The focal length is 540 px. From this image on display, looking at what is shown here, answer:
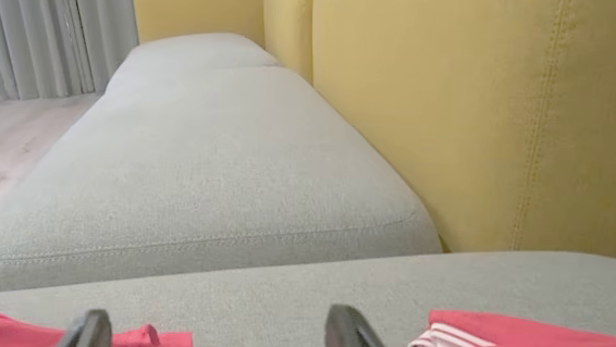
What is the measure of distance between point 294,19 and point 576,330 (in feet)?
4.926

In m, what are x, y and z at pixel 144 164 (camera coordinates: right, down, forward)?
(-0.214, -0.014, 0.697)

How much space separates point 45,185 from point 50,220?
110 mm

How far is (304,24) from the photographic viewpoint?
5.417 ft

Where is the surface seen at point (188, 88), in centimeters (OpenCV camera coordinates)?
(-25.6, -18.1, 118.1)

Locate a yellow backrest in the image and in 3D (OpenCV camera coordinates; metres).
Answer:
(580, 42), at (0.225, -0.105, 0.523)

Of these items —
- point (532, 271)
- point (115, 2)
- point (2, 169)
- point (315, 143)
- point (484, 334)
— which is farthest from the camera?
point (115, 2)

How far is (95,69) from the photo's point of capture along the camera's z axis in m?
3.490

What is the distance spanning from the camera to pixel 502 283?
1.308 feet

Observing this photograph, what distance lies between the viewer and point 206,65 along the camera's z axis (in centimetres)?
157.7

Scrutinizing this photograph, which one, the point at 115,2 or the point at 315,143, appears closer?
the point at 315,143

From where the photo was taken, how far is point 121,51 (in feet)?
11.425

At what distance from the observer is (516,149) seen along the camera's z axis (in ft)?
1.885

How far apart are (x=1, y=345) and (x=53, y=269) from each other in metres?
0.336

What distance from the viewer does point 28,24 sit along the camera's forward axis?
3331mm

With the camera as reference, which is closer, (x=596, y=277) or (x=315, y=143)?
(x=596, y=277)

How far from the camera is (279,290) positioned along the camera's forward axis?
1.255 ft

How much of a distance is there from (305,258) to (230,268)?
0.262 ft
